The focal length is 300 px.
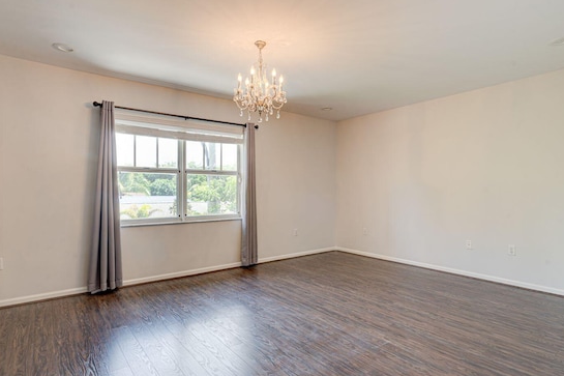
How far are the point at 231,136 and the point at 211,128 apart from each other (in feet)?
1.20

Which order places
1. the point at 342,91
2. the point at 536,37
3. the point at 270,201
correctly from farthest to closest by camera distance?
the point at 270,201 > the point at 342,91 > the point at 536,37

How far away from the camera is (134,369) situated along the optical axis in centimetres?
214

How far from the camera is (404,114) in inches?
207

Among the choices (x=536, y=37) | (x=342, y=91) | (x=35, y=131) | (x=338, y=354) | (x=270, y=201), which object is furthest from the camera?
(x=270, y=201)

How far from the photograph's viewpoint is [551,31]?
277 centimetres

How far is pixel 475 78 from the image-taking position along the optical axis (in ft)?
12.9

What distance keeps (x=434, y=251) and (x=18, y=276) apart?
18.3 feet

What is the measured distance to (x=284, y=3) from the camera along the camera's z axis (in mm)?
2352

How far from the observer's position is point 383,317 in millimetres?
3023

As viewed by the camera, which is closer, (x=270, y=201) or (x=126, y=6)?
(x=126, y=6)

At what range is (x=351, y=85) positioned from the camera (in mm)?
4218

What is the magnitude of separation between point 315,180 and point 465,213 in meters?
2.65

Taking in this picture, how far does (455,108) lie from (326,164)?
8.21 feet

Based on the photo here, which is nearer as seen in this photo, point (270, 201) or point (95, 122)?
point (95, 122)

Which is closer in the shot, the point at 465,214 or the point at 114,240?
the point at 114,240

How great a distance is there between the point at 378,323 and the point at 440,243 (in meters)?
2.50

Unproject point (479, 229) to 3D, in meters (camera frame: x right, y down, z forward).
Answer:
(2.84, 0.60, 4.35)

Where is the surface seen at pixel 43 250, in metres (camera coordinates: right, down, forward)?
(-2.74, 0.72, 3.46)

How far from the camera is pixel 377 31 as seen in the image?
2.78 m

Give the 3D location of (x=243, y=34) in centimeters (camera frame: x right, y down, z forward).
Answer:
(-36, -143, 284)

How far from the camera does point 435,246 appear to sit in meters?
4.84

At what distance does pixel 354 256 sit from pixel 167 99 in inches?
168
